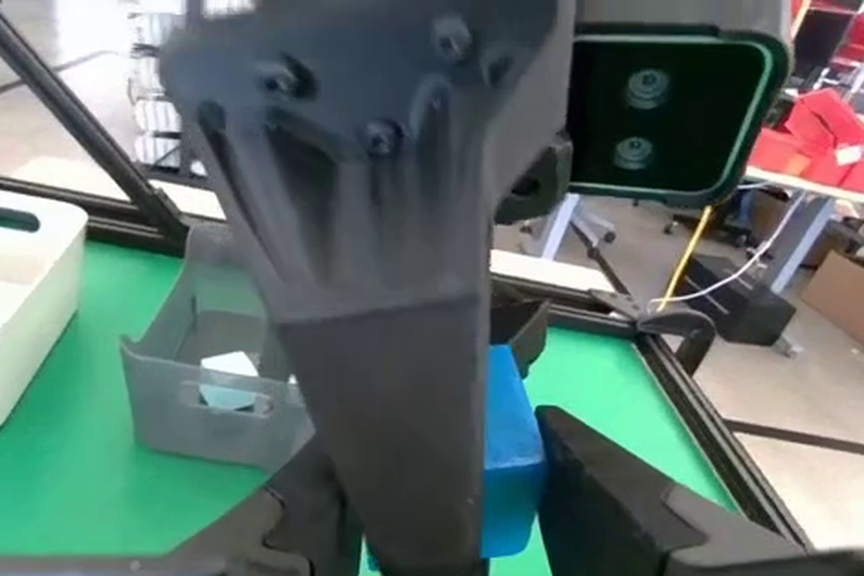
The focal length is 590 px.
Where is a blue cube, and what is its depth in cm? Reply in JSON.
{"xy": [514, 457], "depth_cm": 9.2}
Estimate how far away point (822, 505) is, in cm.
181.1
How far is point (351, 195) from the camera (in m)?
0.064
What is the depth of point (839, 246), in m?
3.113
